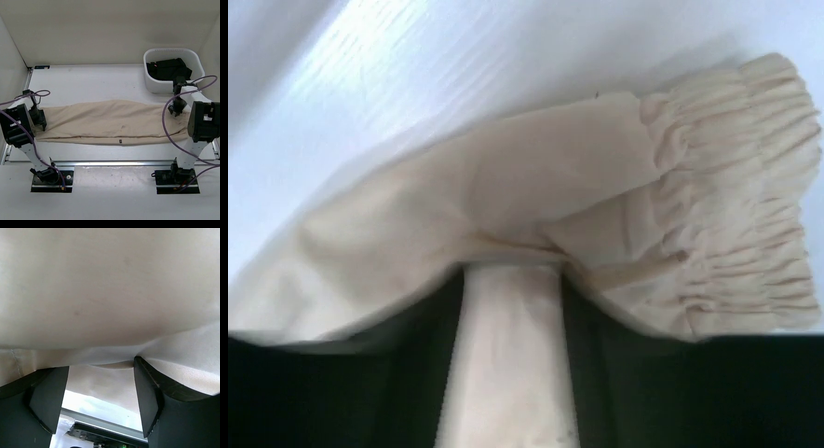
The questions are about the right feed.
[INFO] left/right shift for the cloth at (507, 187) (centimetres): left 0.1
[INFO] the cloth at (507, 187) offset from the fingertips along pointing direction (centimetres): 2.0
